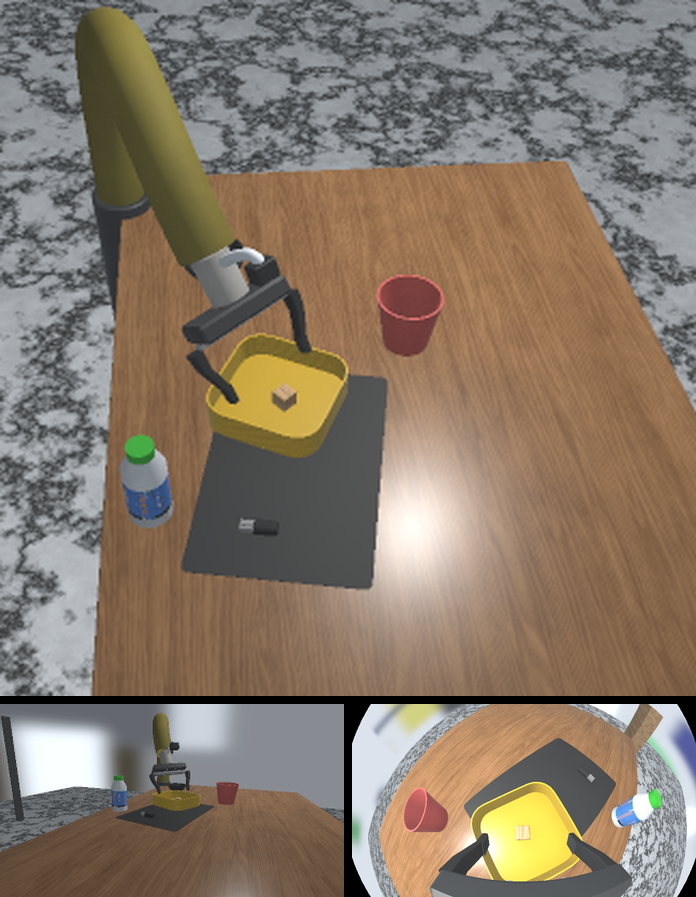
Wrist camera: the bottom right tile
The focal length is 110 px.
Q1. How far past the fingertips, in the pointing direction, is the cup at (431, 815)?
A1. 0.017 metres

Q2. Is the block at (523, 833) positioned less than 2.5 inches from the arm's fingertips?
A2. yes

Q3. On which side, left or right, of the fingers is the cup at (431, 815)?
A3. left

